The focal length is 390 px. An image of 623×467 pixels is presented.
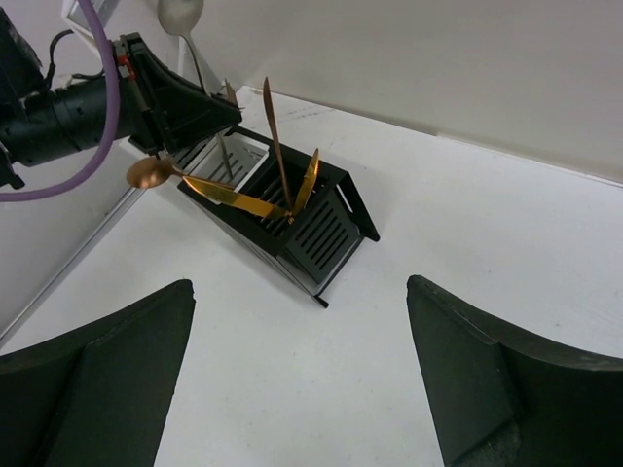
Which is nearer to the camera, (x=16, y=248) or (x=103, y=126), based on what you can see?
(x=103, y=126)

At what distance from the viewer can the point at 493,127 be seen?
448 mm

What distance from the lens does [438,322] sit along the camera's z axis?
11.2 centimetres

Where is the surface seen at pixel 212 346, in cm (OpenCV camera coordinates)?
(-12.5, 13.8, 47.7)

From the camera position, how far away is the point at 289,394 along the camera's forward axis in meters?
0.41

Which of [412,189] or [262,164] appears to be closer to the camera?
[262,164]

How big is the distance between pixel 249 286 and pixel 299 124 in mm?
289

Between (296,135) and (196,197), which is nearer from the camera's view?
(196,197)

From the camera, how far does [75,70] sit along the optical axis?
66.6cm

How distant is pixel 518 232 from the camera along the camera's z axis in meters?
0.40

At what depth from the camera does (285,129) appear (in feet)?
2.10

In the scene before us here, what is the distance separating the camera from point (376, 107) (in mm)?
557

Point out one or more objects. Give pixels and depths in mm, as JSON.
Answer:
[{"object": "black caddy", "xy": [326, 238], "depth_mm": 399}, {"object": "white caddy", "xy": [236, 146], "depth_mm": 471}]

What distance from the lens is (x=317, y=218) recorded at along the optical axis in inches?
14.48

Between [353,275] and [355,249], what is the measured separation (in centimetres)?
3.4

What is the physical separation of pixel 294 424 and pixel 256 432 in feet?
0.14

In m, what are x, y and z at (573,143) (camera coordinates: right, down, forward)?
(0.270, -0.096, 0.395)

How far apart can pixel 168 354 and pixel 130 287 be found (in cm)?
52.7
